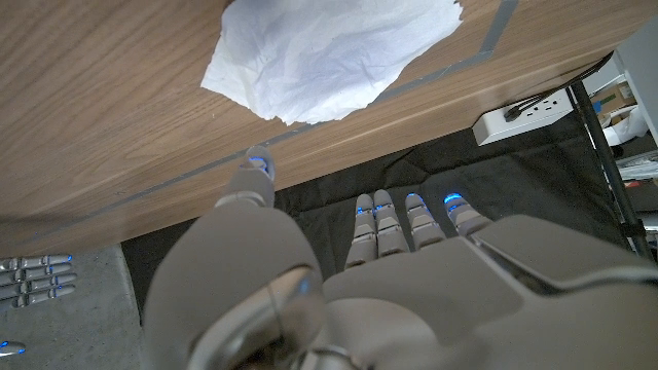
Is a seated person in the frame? no
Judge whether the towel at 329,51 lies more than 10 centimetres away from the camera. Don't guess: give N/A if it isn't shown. yes
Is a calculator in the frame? no
